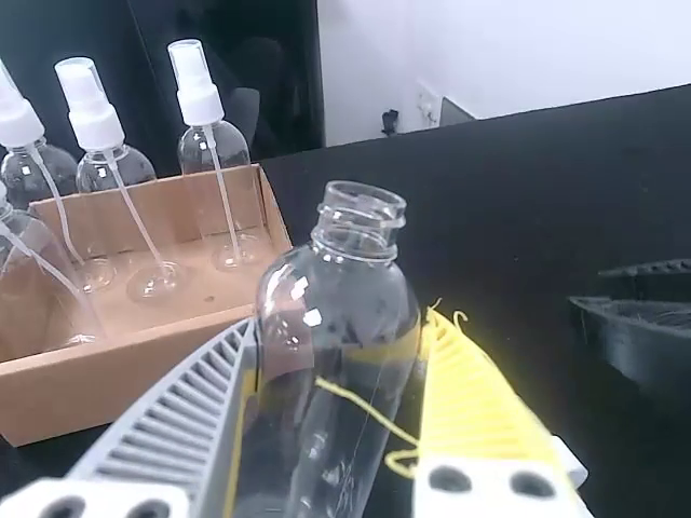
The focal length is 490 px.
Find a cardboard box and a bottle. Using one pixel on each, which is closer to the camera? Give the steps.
Cardboard box: at (63, 391), depth: about 23.1 cm
Bottle: at (212, 146), depth: about 27.7 cm
Depths: 23.1 < 27.7
Answer: cardboard box
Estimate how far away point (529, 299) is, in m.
0.310
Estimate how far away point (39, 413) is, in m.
0.237
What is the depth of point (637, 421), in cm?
23.8
